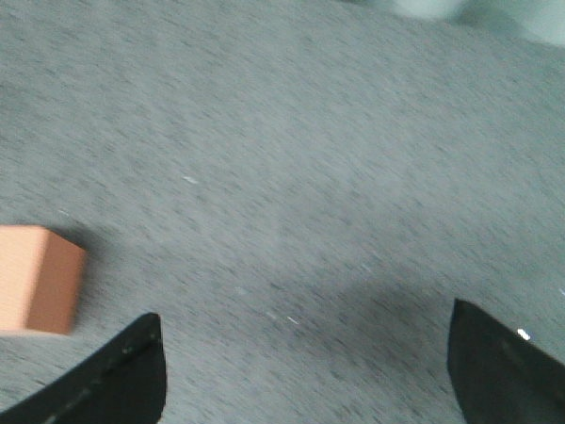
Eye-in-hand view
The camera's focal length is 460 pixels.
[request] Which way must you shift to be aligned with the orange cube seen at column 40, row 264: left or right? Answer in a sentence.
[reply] In this image, the orange cube seen at column 40, row 264 sits on the gripper's left.
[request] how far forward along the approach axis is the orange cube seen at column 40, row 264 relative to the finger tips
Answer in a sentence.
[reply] For the fingertips to be even with the orange cube seen at column 40, row 264, the arm must advance 0.143 m.
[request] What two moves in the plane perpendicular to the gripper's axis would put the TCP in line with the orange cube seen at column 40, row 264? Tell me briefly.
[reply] Move 0.152 m left and 0.050 m down.
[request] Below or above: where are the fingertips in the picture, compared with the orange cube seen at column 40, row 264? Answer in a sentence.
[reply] The fingertips appear below the orange cube seen at column 40, row 264 in the picture.
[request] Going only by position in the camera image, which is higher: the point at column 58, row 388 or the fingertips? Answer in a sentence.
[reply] In the camera image, the fingertips appear higher than the point at column 58, row 388.
